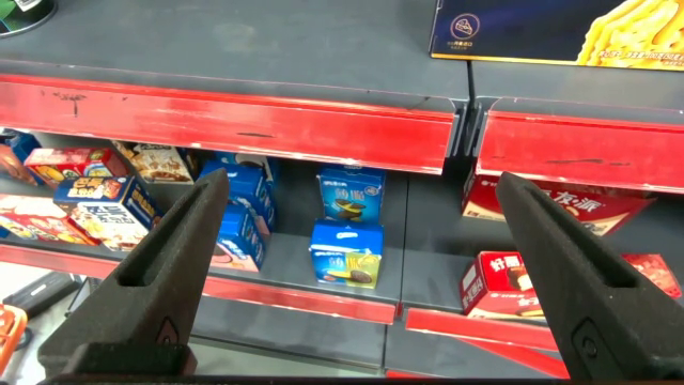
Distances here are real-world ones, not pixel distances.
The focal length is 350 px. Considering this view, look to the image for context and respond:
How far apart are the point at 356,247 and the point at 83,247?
48.9cm

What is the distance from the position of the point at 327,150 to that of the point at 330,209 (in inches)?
13.62

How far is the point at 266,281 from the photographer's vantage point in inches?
22.41

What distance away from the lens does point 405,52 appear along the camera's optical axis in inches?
9.40

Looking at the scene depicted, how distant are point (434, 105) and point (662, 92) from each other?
0.13m

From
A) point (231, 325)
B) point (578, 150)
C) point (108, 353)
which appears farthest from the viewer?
point (231, 325)

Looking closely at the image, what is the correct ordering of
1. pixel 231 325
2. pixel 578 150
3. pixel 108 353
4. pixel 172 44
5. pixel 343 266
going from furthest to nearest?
pixel 231 325 > pixel 343 266 > pixel 172 44 > pixel 578 150 > pixel 108 353

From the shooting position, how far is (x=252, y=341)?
2.546 feet

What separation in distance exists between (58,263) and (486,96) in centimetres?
76.2

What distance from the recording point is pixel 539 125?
206 mm

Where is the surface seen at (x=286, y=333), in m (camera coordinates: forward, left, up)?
(0.780, 0.118, -0.314)

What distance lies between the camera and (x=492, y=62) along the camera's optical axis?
0.744 feet

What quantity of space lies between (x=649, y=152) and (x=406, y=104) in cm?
14.4

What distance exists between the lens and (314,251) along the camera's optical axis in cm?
48.4

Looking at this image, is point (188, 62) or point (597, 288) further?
point (188, 62)

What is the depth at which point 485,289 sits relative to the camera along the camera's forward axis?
0.47 meters

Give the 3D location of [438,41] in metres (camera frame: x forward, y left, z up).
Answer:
(0.223, -0.063, 0.097)

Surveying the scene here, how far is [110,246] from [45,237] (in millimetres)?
124

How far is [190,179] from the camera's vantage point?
2.111ft

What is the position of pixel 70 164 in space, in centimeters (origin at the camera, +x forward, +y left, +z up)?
(59.3, 46.0, 4.8)

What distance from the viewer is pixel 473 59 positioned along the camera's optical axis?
0.749ft

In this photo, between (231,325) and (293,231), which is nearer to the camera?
(293,231)

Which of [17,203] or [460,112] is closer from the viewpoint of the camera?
[460,112]
